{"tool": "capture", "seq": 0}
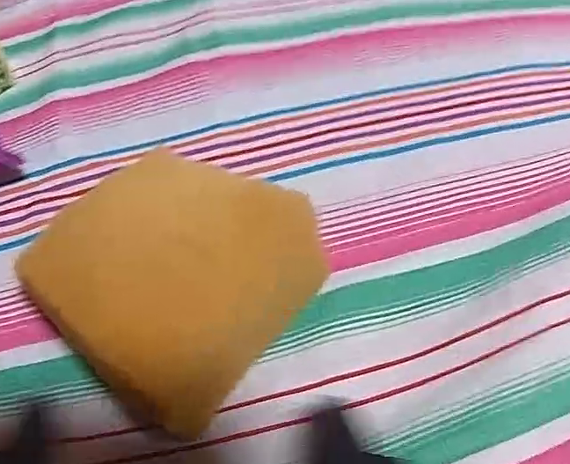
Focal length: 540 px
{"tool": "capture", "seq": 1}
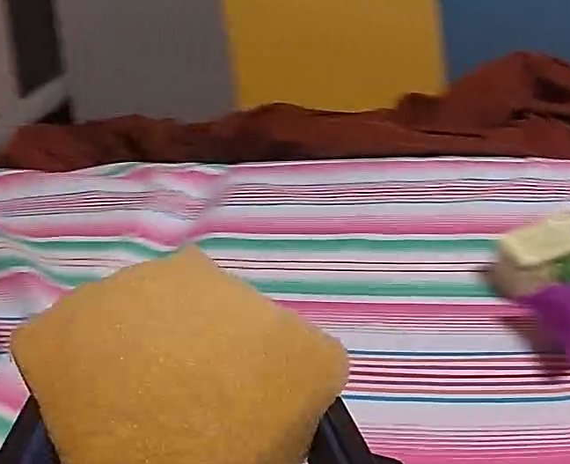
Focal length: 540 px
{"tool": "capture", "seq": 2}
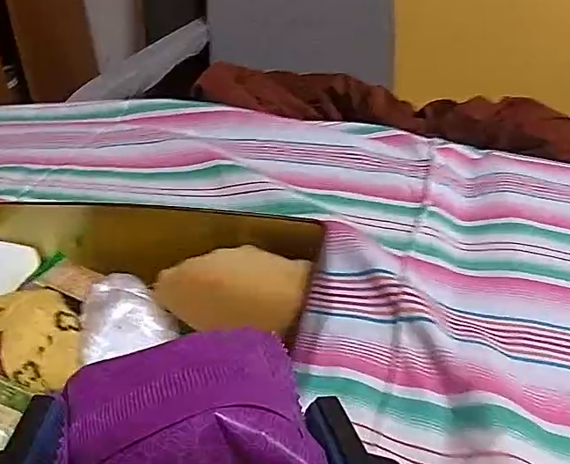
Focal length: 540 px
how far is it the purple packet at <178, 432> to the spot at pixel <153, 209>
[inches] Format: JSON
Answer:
{"estimate_in": 9}
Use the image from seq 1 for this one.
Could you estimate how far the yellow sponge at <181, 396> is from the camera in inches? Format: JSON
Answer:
{"estimate_in": 3}
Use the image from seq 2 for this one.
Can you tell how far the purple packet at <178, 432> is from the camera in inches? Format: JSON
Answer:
{"estimate_in": 4}
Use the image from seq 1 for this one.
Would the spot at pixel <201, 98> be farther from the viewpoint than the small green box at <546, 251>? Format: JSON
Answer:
{"estimate": true}
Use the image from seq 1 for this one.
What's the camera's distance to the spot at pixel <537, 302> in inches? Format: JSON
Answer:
{"estimate_in": 10}
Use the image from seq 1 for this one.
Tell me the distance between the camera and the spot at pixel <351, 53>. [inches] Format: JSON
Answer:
{"estimate_in": 35}
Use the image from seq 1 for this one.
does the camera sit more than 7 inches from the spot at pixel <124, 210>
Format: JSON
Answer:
{"estimate": true}
